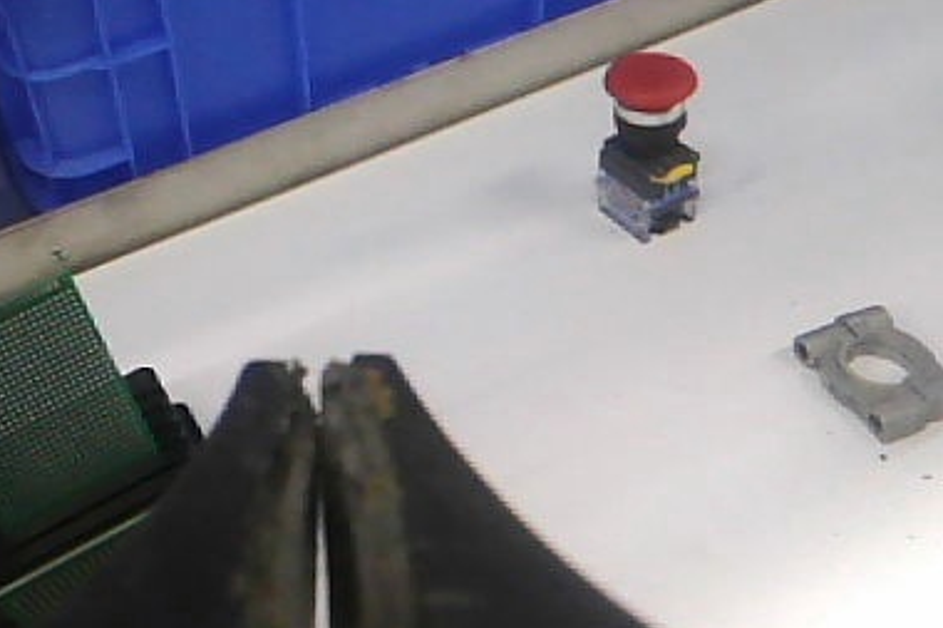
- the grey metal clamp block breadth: 5.2 centimeters.
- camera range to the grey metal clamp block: 44.1 centimeters.
